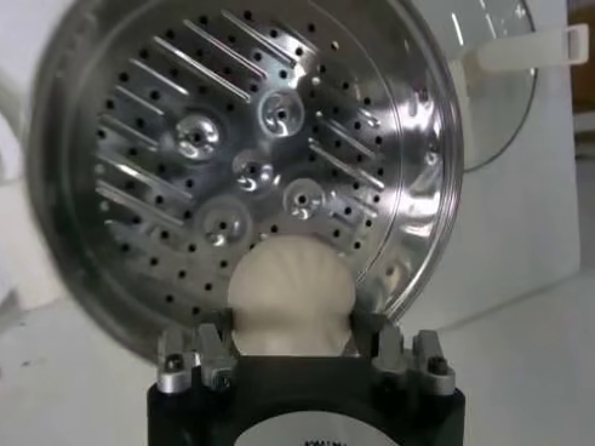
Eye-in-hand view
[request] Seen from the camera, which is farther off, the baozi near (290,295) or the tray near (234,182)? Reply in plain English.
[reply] The tray is deeper.
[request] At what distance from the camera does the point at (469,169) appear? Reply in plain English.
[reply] 60.1 centimeters.
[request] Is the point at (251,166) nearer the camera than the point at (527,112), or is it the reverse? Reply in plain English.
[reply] The closer one is the point at (251,166).
